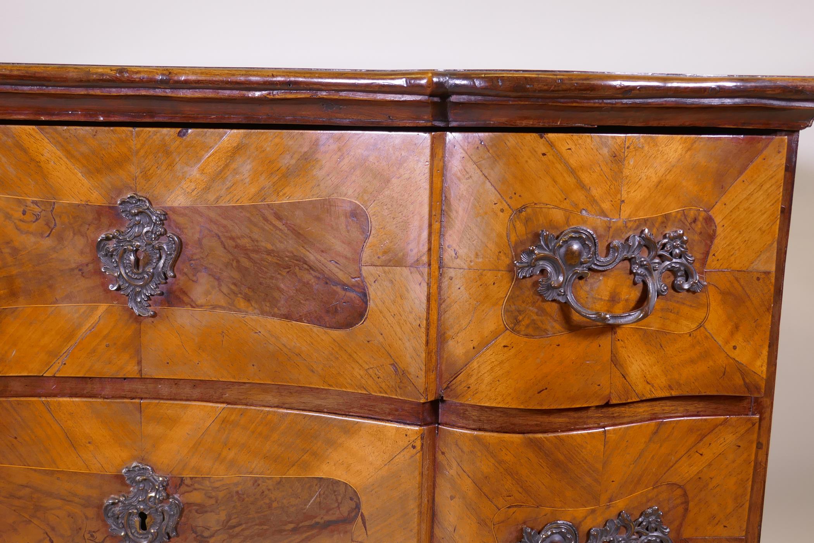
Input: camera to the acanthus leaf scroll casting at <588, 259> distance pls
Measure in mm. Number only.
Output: 596
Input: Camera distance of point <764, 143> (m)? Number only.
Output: 0.614
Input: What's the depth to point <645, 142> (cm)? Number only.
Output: 60.0
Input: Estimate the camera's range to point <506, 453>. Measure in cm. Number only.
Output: 63.1
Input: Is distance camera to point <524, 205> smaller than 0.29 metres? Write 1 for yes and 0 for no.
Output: 0
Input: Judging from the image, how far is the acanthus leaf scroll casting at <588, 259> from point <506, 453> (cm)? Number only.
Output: 16.5
